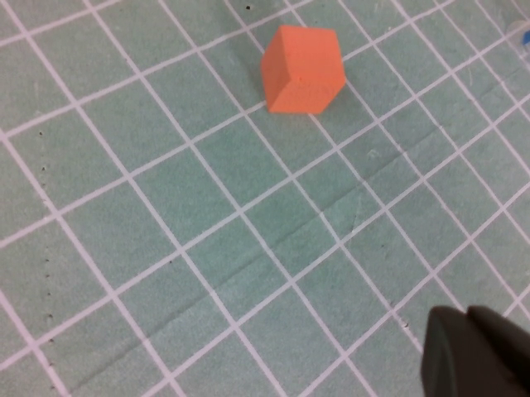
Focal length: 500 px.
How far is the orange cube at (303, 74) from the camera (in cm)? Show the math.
True size ~ 5.1 cm
Endpoints: (301, 113), (306, 27)
Size in the image = sqrt((306 - 301)**2 + (113 - 27)**2) = 86 px
Distance from the camera = focal length * true size / size in the image = 500 * 5.1 / 86 = 29.7 cm
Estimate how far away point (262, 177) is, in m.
0.295
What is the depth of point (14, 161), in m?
0.252
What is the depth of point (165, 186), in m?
0.273
